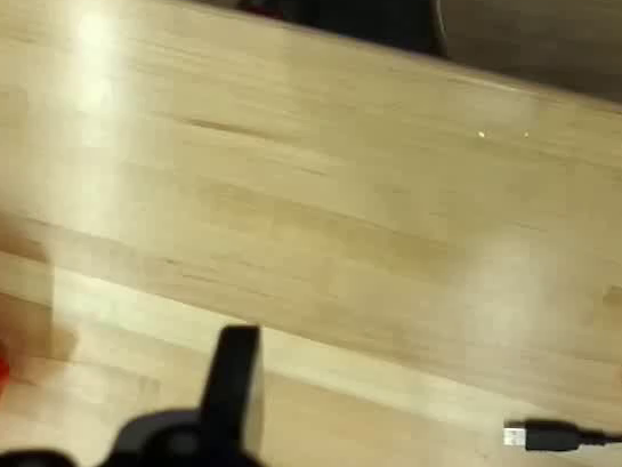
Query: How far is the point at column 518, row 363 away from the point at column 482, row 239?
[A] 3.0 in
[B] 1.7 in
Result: [A] 3.0 in
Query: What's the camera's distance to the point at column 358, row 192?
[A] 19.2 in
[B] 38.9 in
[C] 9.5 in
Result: [A] 19.2 in
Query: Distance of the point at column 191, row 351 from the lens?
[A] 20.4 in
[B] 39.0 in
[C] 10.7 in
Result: [A] 20.4 in
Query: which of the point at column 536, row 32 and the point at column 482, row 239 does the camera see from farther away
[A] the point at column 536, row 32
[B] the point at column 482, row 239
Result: [A] the point at column 536, row 32
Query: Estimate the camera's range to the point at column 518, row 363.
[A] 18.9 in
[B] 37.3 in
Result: [A] 18.9 in
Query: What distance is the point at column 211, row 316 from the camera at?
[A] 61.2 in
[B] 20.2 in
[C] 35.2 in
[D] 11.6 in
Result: [B] 20.2 in
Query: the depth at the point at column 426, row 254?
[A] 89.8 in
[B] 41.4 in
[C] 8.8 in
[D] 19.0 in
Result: [D] 19.0 in
